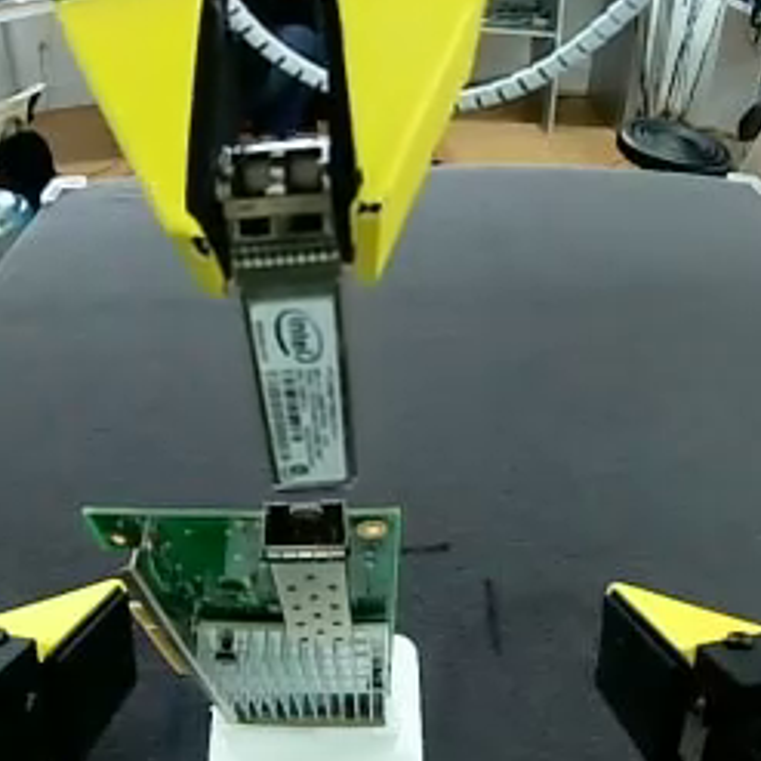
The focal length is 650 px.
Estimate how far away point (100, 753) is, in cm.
20.8
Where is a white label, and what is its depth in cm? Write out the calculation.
Position in the image: (294, 334)
Edge pixels: (262, 394), (339, 388)
Span in pixels = √((339 - 262)² + (394 - 388)²) = 77 px
True span ≈ 1.4 cm
Distance = focal length · true span / span in pixels = 650 · 1.4 / 77 = 11.8 cm
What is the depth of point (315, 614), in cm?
14.2
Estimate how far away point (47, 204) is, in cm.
53.5
